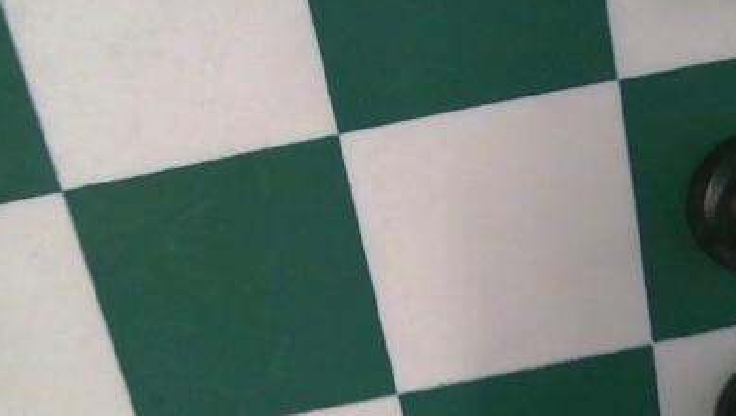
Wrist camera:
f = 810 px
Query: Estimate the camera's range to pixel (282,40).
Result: 107 millimetres
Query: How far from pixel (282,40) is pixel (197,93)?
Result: 13 millimetres
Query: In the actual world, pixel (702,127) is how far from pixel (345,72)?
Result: 48 millimetres
